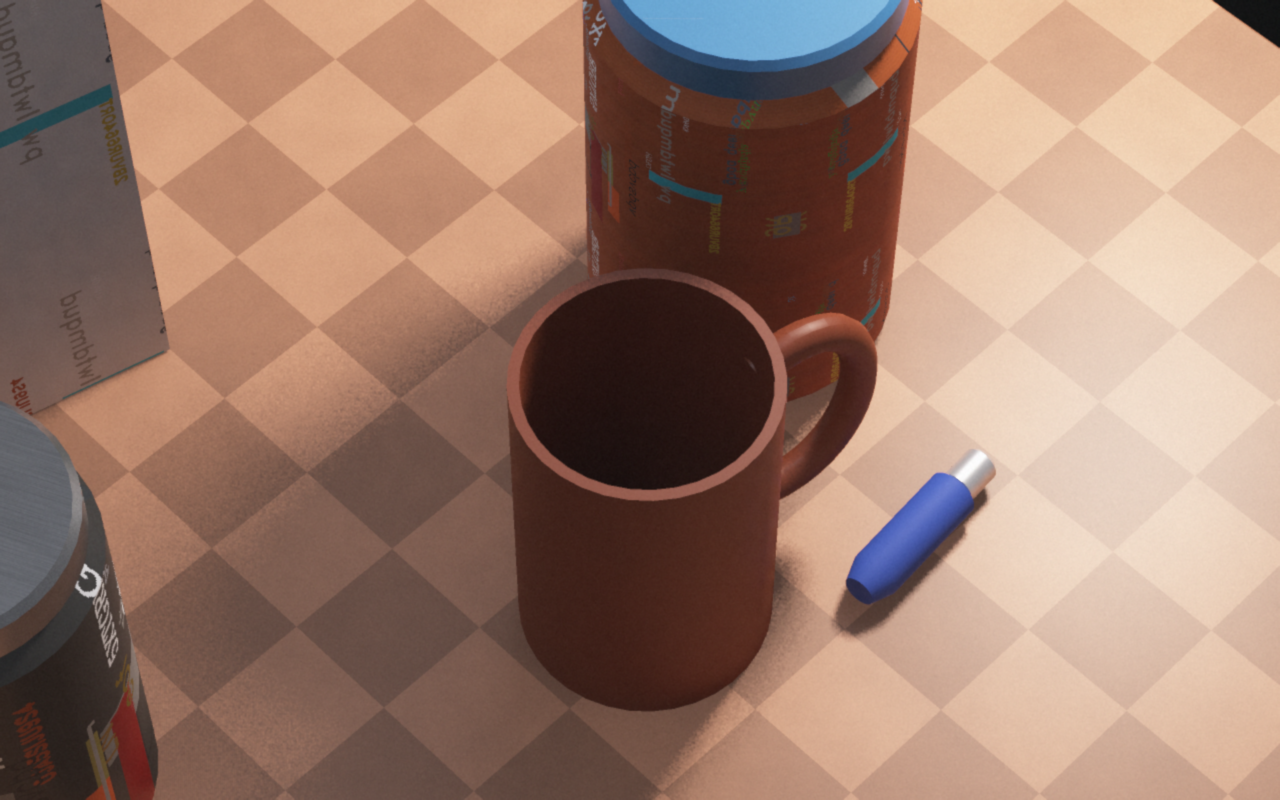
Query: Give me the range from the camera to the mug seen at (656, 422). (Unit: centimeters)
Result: 90.3 centimeters
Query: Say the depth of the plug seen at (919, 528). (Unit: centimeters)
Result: 91.5 centimeters
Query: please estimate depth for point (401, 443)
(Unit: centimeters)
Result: 94.7 centimeters
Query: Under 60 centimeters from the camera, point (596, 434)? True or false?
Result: false
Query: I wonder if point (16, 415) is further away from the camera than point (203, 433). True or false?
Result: false
